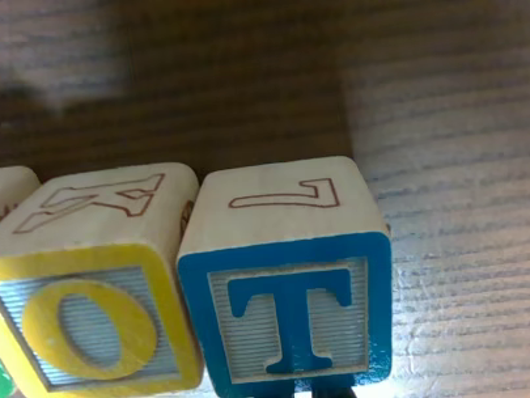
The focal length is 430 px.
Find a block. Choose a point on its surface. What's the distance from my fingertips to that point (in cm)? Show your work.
Where the fingertips would meet: at (289, 389), depth: about 9.5 cm
Block: at (284, 254), depth: about 5.9 cm
Forward = object depth - fingertip depth = 5.9 - 9.5 = -3.6 cm
Right of the fingertips: about -0.1 cm
Down from the fingertips: about -3.2 cm
Distance = sqrt(forward^2 + right^2 + down^2) = sqrt((-3.6)^2 + (-0.1)^2 + (-3.2)^2) = 4.8 cm
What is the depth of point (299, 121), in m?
0.080
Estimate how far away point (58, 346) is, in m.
0.065
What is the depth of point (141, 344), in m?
0.065
